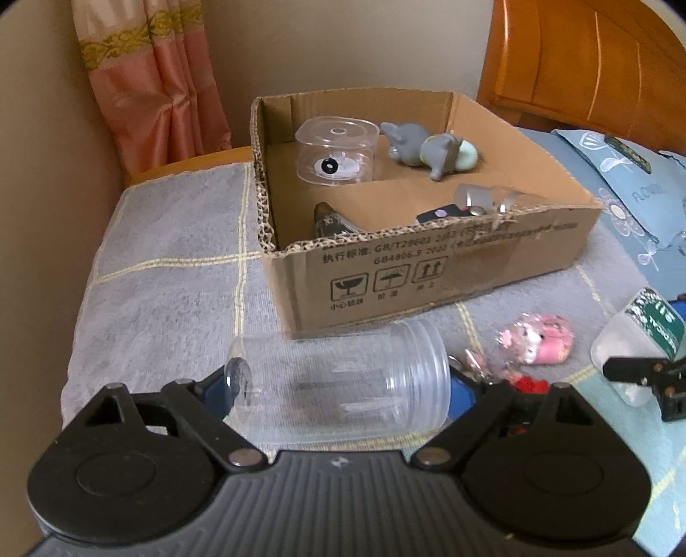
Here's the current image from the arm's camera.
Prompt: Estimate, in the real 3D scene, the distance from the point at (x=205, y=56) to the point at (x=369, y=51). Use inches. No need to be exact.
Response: roughly 16 inches

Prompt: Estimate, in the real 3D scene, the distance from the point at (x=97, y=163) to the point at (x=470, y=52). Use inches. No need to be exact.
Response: roughly 35 inches

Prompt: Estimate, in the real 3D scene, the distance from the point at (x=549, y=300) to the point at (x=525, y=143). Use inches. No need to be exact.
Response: roughly 6 inches

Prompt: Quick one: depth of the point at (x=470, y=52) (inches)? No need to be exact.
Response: roughly 24 inches

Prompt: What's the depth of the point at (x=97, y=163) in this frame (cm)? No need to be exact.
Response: roughly 43 centimeters

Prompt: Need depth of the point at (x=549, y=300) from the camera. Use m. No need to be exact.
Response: roughly 0.21 meters

